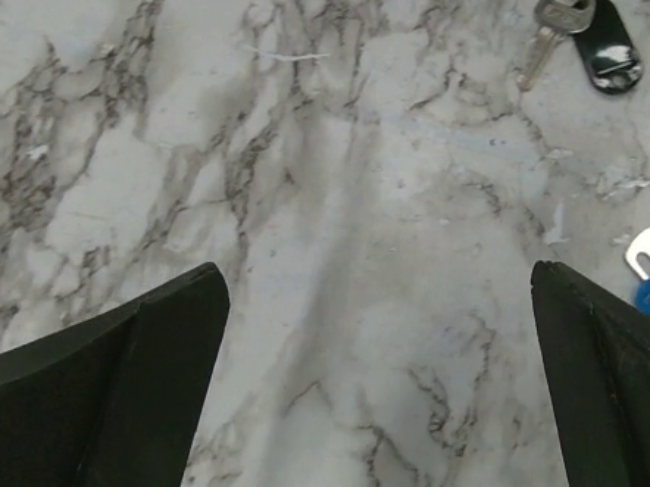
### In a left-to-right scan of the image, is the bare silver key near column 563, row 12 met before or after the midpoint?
after

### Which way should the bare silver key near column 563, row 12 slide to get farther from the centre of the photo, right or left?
right

